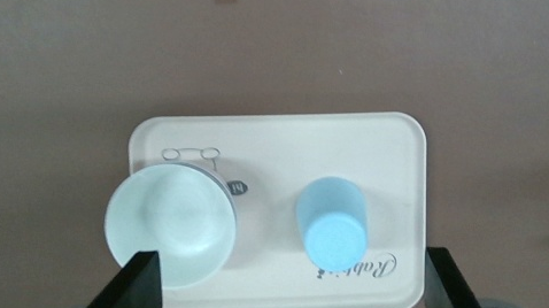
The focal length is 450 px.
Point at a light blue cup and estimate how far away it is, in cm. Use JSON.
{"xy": [331, 205], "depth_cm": 40.7}
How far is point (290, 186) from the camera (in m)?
0.47
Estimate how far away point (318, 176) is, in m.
0.47
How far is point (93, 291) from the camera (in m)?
0.47
